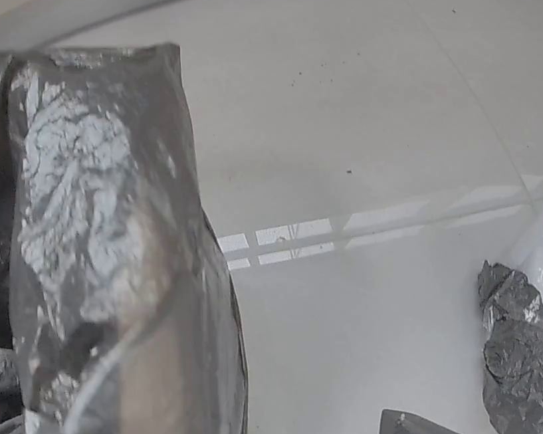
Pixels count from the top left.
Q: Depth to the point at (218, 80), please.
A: Approx. 41.2 centimetres
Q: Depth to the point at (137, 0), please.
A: Approx. 48.5 centimetres
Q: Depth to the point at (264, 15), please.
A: Approx. 46.4 centimetres
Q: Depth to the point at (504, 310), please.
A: Approx. 24.1 centimetres
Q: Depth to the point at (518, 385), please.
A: Approx. 19.0 centimetres
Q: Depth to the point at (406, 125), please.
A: Approx. 36.9 centimetres
